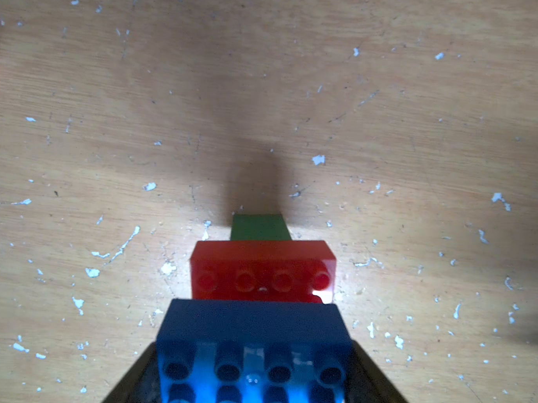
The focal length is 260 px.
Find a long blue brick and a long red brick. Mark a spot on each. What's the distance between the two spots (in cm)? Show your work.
Long blue brick: at (252, 356), depth ≈ 8.4 cm
Long red brick: at (262, 271), depth ≈ 10.8 cm
Gap across the image ≈ 2.0 cm
Depth gap = 10.8 - 8.4 = 2.4 cm
Distance = √(gap across the image² + depth gap²) = √(2.0² + 2.4²) = 3.1 cm
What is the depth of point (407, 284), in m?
0.18
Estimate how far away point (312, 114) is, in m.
0.15
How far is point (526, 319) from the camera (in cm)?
19.4
